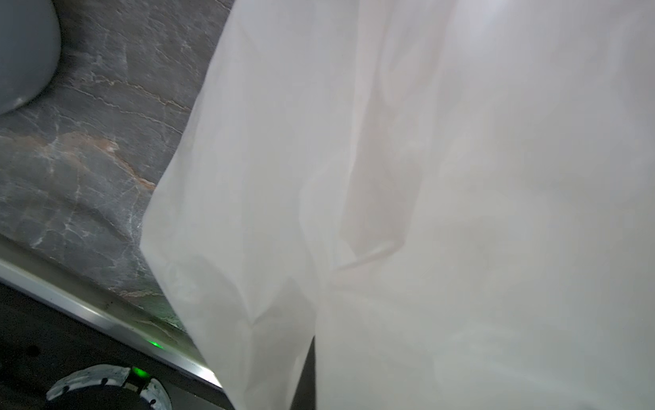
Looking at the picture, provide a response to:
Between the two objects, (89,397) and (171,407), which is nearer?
(89,397)

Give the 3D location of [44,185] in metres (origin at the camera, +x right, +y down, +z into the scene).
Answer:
(-0.150, -0.010, 0.142)

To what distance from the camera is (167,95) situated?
15.2 centimetres

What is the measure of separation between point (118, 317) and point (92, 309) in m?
0.014

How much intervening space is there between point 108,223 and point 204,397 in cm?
11.4

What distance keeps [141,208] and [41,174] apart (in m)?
0.049

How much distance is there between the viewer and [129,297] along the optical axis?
157 millimetres

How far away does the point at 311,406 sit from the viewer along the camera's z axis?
3.14 inches

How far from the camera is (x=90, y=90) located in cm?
14.3

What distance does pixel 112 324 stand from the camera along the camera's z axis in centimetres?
15.4

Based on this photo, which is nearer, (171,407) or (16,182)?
(16,182)

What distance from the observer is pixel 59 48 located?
5.17 inches

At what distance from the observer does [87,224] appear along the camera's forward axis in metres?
0.149

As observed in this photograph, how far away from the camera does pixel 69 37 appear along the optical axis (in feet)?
0.454

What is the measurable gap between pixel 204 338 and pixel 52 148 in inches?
5.04

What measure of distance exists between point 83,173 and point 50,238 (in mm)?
38

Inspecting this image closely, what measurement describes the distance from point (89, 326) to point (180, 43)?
0.158m

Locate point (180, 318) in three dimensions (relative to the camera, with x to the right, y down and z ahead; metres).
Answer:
(-0.089, 0.064, 0.162)

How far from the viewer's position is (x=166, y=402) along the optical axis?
0.156m

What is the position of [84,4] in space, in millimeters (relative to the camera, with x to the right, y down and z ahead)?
(-126, -98, 139)
